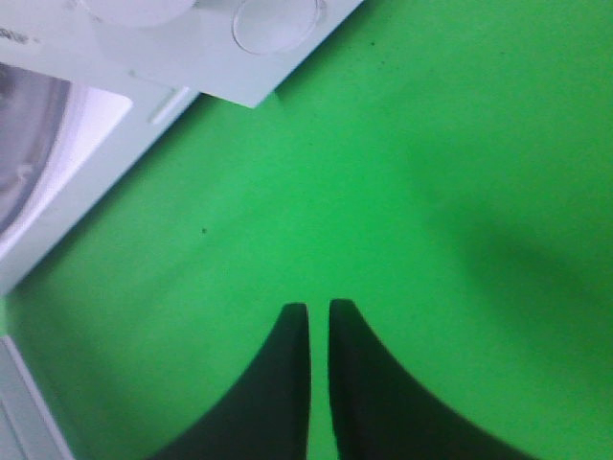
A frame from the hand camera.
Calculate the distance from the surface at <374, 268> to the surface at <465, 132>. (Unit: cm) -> Roughly 6.5 cm in a straight line.
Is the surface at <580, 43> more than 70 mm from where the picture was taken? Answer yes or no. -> yes
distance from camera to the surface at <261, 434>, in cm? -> Roughly 6.5 cm from the viewpoint.
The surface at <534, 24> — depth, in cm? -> The surface at <534, 24> sits about 17.3 cm away.
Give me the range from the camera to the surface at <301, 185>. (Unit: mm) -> 232 mm, roughly.
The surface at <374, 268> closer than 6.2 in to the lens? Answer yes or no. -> no
